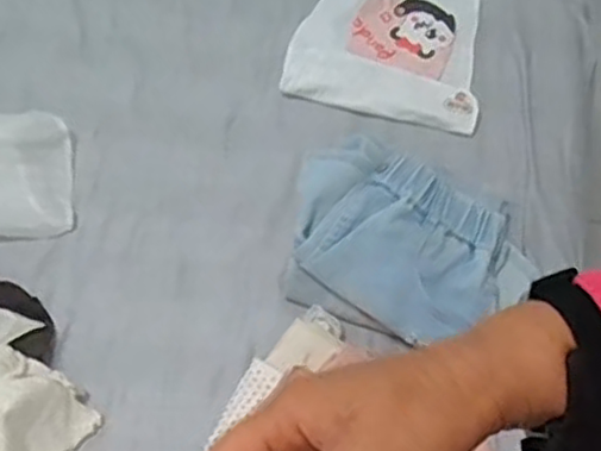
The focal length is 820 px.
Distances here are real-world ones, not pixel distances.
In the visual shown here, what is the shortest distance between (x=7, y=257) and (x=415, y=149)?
453mm

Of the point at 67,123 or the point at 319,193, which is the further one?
the point at 67,123

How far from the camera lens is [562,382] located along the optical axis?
317mm

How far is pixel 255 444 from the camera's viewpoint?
1.057ft

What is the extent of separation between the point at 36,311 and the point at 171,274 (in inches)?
5.43

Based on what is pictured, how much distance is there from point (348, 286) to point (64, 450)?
0.303 metres

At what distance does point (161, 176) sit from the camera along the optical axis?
0.913 metres

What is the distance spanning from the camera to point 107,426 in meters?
0.781

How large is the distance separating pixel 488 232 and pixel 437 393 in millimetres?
509

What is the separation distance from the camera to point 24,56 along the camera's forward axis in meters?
0.989

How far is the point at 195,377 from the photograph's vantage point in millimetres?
802

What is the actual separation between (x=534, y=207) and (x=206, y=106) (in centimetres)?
38.7

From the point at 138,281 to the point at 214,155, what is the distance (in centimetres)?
16.7

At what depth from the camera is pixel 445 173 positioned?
895mm

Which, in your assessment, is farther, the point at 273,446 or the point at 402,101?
the point at 402,101

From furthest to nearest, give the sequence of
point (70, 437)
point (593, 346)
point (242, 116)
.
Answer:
point (242, 116) > point (70, 437) > point (593, 346)

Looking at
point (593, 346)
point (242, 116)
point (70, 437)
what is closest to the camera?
point (593, 346)

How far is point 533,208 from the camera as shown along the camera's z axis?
877mm

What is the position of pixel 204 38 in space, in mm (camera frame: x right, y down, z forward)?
(-116, -226, 992)

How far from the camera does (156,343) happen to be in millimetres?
822

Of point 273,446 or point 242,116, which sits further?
point 242,116

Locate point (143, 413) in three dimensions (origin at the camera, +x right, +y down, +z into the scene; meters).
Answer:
(-0.149, 0.179, 0.786)

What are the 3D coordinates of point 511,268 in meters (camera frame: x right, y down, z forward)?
(0.215, 0.044, 0.826)
